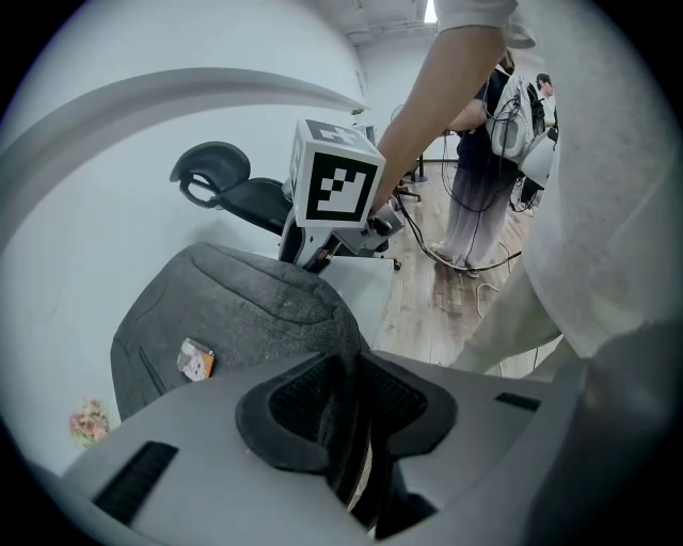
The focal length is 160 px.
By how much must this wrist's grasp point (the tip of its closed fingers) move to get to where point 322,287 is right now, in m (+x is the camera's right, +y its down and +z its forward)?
(-0.025, -0.040, 0.034)

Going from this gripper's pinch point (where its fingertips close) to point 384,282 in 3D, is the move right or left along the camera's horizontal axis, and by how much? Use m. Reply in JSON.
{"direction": "right", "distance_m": 0.049}

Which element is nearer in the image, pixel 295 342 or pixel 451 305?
pixel 295 342

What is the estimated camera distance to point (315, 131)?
9.5cm

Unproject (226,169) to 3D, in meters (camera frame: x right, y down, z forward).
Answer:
(-0.285, -0.256, 0.307)

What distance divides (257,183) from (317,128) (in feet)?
0.898

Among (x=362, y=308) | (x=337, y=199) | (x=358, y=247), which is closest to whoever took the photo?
(x=337, y=199)

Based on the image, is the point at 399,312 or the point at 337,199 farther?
the point at 399,312

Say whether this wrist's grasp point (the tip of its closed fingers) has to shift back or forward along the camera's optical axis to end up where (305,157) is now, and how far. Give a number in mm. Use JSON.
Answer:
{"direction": "back", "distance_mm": 18}

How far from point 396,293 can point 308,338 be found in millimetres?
1178

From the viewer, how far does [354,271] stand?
23.3cm

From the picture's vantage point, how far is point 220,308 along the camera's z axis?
16.5cm

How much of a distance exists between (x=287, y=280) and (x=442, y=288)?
52.01 inches

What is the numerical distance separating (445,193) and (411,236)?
4.558 ft

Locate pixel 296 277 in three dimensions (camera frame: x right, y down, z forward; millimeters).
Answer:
(-47, 5, 161)

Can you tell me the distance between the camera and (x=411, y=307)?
1.119m

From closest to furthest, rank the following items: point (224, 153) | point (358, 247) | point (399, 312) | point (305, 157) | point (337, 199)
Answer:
point (305, 157) < point (337, 199) < point (358, 247) < point (224, 153) < point (399, 312)

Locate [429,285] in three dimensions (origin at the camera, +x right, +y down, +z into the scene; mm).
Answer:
(702, 103, 1203)

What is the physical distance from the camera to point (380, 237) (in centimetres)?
20.3

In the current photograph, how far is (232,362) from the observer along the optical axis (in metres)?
0.138

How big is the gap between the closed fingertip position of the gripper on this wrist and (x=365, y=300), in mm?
95

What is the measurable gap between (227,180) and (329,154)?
40.9 centimetres

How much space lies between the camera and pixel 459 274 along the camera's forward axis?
1205mm

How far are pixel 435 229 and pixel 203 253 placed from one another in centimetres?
200.0

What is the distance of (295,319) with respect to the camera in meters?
0.145

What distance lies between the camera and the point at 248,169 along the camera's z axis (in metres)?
0.306

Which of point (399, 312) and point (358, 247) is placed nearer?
point (358, 247)
